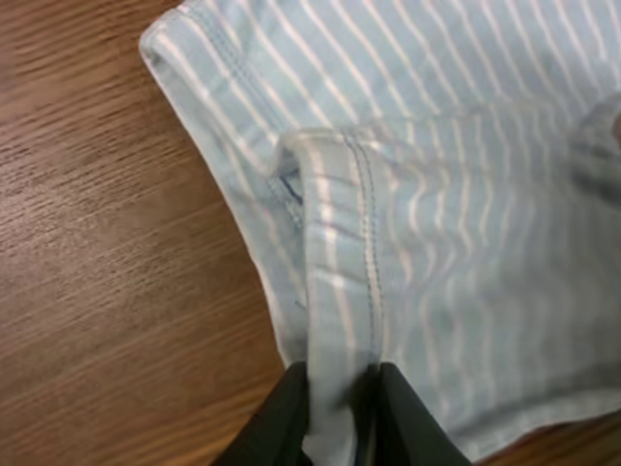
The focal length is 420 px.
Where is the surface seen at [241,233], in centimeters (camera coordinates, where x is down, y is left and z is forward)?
(0.0, 2.6, 16.6)

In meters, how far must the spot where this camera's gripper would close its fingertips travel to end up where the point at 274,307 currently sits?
0.076

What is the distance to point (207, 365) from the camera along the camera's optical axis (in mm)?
172

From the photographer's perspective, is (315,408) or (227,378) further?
(227,378)

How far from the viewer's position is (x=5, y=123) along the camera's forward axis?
155mm

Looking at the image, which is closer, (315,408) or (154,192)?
(315,408)

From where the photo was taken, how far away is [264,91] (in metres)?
0.158

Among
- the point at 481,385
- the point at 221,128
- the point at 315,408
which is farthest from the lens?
the point at 481,385

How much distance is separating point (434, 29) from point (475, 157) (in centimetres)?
5.3

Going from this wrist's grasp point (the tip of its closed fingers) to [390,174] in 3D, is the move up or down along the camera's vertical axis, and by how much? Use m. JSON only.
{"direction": "up", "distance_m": 0.057}

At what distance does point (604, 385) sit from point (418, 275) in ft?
0.374

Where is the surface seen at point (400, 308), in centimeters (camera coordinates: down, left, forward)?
(3.1, -3.7, 16.8)

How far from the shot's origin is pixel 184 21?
0.489 feet

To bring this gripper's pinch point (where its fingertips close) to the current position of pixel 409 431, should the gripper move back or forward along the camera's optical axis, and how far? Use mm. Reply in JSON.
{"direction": "back", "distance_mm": 32}

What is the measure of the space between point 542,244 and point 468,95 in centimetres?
7.2

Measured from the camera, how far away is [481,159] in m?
0.167

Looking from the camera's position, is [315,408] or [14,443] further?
[14,443]

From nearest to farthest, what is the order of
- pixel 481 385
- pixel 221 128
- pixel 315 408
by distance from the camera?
pixel 315 408 < pixel 221 128 < pixel 481 385

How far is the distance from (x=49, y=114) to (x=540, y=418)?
23.8 cm

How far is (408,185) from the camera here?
16.1cm

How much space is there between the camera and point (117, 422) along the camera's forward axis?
17.2cm

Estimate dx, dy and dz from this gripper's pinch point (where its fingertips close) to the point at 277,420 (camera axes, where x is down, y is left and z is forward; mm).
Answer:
(-4, 13, -27)

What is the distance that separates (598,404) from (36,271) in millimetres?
248

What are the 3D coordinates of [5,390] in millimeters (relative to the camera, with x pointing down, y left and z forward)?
(59, 114, 167)

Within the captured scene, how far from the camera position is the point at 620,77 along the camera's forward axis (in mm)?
168

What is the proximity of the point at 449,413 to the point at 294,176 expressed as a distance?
12.3 cm

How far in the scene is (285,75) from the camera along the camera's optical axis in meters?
0.158
